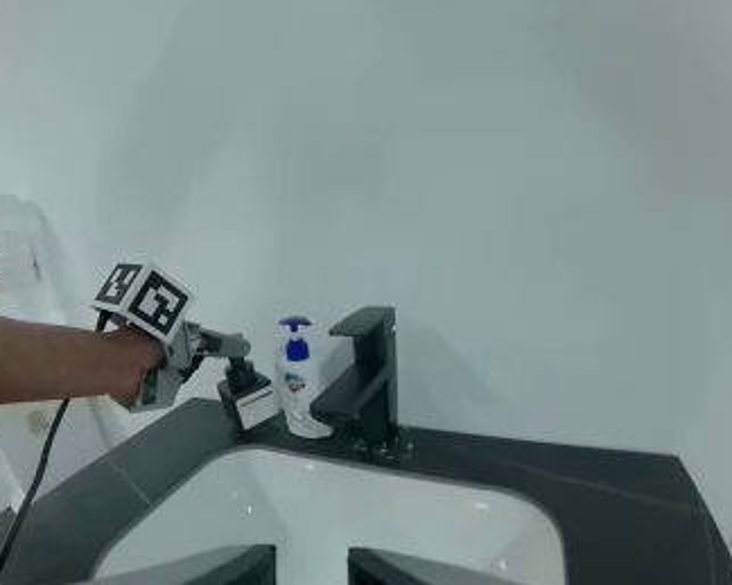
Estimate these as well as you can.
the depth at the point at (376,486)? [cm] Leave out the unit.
36.5

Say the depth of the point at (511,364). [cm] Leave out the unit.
40.4

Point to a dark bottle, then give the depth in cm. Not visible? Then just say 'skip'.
(249,398), 43.1 centimetres

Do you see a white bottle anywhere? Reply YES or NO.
YES

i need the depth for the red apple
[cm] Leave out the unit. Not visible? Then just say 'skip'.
skip

